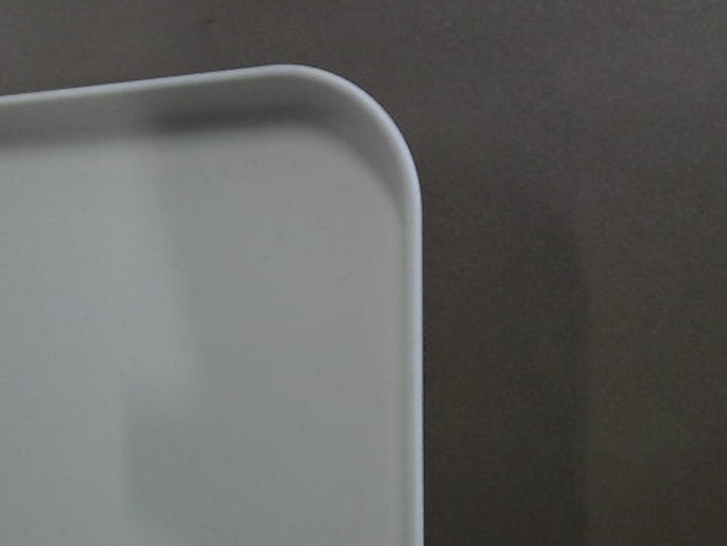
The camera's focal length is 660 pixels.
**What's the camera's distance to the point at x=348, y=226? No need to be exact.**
17 centimetres

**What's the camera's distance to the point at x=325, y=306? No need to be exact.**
17 centimetres

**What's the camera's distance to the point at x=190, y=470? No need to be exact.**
18 centimetres

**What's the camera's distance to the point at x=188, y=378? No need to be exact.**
18 centimetres

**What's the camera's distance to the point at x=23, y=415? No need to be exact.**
19 centimetres

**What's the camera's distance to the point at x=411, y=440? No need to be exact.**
16 centimetres

